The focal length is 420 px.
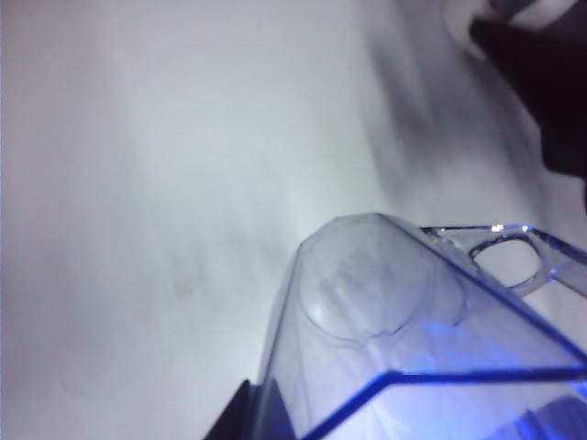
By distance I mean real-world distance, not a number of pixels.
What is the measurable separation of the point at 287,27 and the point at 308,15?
1.9 cm

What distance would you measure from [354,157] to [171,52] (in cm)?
12.8

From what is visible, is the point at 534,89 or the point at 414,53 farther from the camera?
the point at 414,53

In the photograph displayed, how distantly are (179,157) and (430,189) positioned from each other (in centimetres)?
16.5

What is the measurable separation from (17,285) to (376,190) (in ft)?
0.677

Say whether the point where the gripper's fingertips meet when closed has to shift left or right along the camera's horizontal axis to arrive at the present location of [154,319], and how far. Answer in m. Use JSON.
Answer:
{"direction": "left", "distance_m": 0.068}

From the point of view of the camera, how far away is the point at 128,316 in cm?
21.7

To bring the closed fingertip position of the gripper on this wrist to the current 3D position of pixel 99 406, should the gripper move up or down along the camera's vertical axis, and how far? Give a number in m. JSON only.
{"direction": "down", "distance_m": 0.054}

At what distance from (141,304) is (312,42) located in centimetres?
19.4

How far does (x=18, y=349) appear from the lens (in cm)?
20.0

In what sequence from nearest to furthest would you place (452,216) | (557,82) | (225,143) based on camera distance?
(557,82) → (225,143) → (452,216)

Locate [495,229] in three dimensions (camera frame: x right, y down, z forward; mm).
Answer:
(138, 6, 296)

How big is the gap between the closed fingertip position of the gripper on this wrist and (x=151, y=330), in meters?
0.144

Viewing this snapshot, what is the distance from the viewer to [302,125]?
26.4cm

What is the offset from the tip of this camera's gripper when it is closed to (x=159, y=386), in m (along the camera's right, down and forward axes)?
(-0.064, 0.048, 0.121)

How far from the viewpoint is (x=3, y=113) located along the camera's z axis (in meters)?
0.215

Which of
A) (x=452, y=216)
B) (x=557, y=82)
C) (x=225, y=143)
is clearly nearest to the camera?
(x=557, y=82)

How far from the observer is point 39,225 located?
0.212 m

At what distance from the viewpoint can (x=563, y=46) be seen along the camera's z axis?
0.644 feet

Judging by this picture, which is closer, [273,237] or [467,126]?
[273,237]

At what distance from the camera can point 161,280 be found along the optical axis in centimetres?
22.4

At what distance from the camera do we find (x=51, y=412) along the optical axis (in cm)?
20.0

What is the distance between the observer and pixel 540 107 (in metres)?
0.214

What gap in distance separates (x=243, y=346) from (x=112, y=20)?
20.0 cm

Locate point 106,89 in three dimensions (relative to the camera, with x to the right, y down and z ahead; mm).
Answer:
(-108, -73, 232)

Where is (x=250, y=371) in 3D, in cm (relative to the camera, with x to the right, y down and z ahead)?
(-2.8, 8.4, 23.1)
